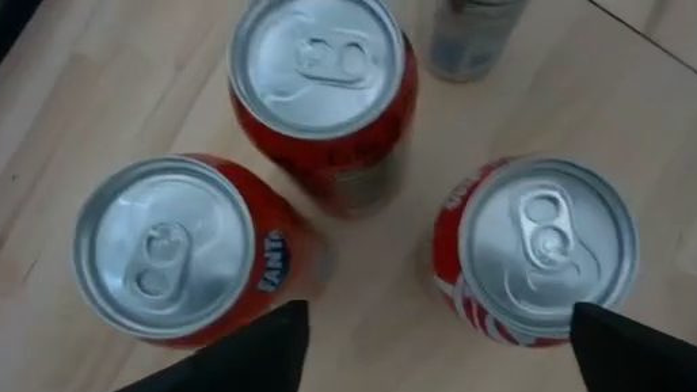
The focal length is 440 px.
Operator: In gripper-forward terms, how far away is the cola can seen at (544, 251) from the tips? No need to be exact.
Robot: 1 inch
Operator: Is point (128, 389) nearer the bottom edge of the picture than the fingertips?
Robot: yes
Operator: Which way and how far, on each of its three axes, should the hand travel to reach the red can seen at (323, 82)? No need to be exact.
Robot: 1 inch left / 2 inches up / 2 inches forward
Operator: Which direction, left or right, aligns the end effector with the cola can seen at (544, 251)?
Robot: right
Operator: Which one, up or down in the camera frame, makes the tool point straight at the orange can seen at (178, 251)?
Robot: up
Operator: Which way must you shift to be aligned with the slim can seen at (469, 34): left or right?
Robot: right
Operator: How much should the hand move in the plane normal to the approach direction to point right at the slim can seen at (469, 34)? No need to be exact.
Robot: 1 inch right / 3 inches up
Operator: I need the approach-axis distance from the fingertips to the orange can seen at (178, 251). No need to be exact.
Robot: 1 inch
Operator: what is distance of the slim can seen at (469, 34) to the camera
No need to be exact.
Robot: 8 inches
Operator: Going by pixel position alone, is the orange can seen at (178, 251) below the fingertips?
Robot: no
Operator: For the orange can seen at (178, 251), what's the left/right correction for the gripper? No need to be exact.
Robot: 3 inches left
